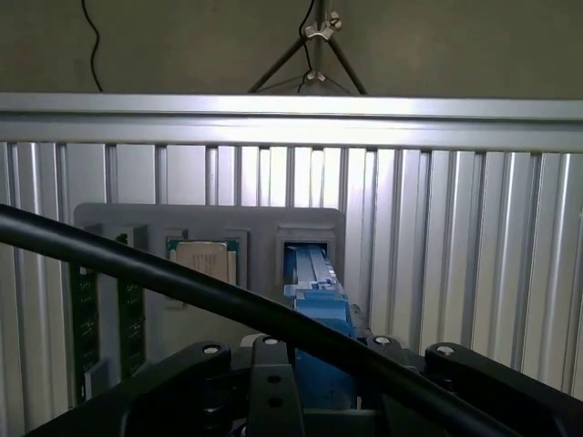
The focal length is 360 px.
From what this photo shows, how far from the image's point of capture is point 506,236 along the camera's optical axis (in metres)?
0.27

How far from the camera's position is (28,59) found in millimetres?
1130

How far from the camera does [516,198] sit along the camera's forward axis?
0.879ft

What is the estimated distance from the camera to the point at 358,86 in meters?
0.85

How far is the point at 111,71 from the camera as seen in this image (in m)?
1.12

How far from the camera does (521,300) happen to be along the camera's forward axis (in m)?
0.27

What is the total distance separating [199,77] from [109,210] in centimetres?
95.6

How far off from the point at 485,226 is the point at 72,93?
32.5 centimetres

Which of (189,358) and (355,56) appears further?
(355,56)

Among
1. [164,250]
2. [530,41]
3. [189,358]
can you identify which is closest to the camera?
[189,358]

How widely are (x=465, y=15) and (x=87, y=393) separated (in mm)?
1323

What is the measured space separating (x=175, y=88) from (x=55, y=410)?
39.70 inches

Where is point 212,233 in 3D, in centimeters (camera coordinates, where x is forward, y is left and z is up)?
(26.5, 5.8, -0.8)

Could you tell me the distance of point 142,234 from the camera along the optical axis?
26.2 centimetres

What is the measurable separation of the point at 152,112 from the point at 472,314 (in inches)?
11.47

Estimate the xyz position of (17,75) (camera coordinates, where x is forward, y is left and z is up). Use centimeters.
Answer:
(113.5, 87.6, 47.2)

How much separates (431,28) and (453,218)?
1066mm

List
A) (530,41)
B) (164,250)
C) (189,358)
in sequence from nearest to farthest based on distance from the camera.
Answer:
1. (189,358)
2. (164,250)
3. (530,41)

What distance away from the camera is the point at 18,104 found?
27.3cm

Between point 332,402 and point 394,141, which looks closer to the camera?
point 332,402

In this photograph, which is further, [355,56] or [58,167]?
[355,56]

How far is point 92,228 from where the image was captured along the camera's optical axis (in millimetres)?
264

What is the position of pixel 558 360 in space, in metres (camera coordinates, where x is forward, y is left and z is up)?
(0.277, -0.209, -0.108)
